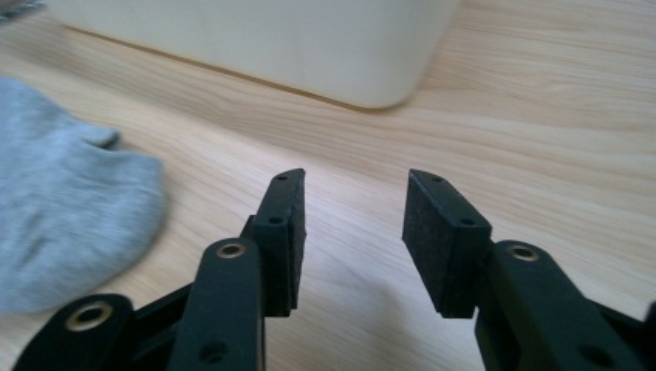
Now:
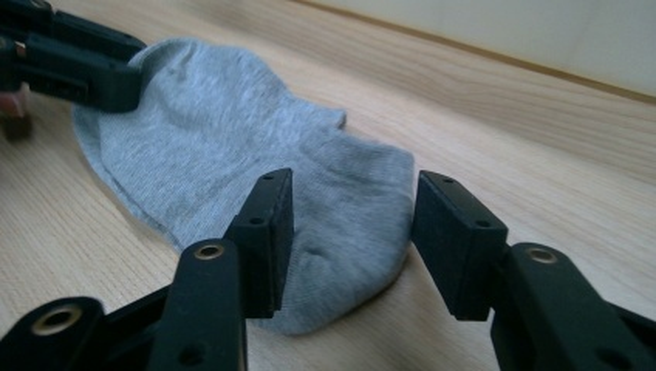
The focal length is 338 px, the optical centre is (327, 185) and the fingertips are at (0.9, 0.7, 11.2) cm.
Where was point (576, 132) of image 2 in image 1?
[309, 136]
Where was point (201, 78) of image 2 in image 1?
out of view
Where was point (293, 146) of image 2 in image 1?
[58, 160]
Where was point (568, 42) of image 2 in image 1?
[295, 69]
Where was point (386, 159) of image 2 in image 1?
[127, 164]
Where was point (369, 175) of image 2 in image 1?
[115, 178]
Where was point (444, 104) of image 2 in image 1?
[216, 122]
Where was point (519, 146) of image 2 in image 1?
[266, 150]
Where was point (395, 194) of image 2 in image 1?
[136, 190]
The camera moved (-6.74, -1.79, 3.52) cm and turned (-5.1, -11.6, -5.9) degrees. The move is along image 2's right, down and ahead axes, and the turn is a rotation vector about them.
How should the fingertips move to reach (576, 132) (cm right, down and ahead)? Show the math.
Match in image 1: (309, 136)
Lens distortion: small
Corrected for the turn = (309, 136) rotated by (5.1, 11.6, 5.9) degrees = (385, 106)
Parallax in x = 385 - 576 = -191 px
Pixels from centre = 385 - 327 = 58 px
Depth = (focal length · move right - pixels from centre · move ahead) / parallax = (338 · (-6.74) - 58 · 3.52) / (-191) = (-2278.12 - 204.16) / (-191) = -2482.28 / (-191) = 13.0 cm
Right of the camera = (x - centre x) · depth / focal length = (576 - 327) · 13.0 / 338 = 9.6 cm
Down from the camera = (y - centre y) · depth / focal length = (132 - 185) · 13.0 / 338 = -2.0 cm
Offset = (right, down, depth) - fingertips = (9.6, -2.0, 13.0) - (0.9, 0.7, 11.2) = (8.7, -2.7, 1.8) cm
Between the fingers? no
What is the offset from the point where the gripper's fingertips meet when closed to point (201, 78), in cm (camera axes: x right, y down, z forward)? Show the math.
Match in image 1: out of view, so can't triangulate
Depth ≈ 14.9 cm
Right of the camera = (x - centre x) · depth / focal length = (201 - 327) · 14.9 / 338 = -5.6 cm
Down from the camera = (y - centre y) · depth / focal length = (78 - 185) · 14.9 / 338 = -4.7 cm
Offset = (right, down, depth) - fingertips = (-5.6, -4.7, 14.9) - (0.9, 0.7, 11.2) = (-6.5, -5.4, 3.7) cm
Between the fingers? no
